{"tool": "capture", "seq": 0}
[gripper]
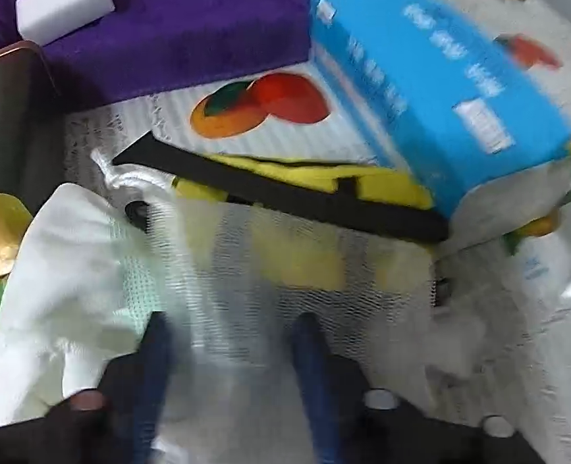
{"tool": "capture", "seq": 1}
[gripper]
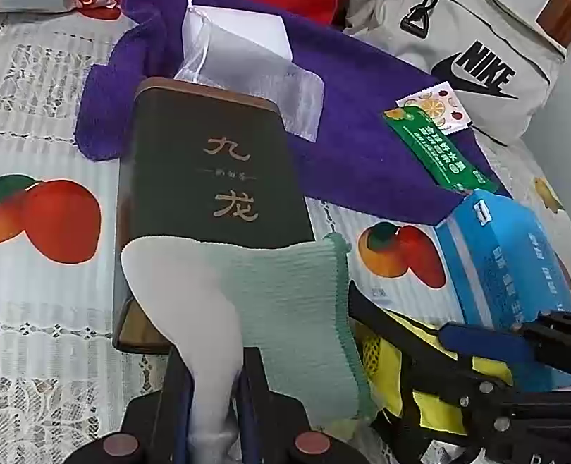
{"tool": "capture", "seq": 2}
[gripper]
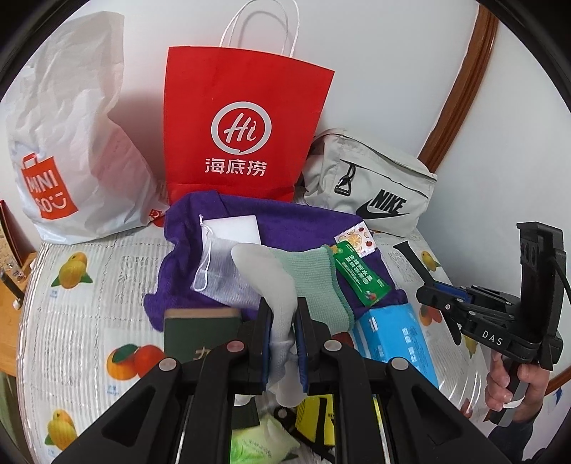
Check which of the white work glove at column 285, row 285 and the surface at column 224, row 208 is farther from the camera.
the surface at column 224, row 208
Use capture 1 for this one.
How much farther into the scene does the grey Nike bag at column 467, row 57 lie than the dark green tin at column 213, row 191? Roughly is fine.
~28 cm
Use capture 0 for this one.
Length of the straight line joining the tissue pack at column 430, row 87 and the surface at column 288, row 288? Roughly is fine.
~11 cm
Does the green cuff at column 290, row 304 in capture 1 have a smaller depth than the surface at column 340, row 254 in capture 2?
yep
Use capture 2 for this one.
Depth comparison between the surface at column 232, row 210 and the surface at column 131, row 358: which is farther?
the surface at column 232, row 210
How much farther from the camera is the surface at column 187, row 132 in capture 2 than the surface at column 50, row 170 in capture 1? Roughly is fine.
4 cm
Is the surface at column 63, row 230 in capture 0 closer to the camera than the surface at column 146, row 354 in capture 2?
yep
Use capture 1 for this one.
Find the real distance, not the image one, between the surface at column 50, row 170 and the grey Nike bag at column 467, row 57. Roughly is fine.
~46 cm
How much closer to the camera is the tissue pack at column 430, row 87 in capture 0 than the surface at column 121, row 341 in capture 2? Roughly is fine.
3 cm
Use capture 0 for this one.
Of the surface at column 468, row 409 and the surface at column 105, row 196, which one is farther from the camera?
the surface at column 105, row 196
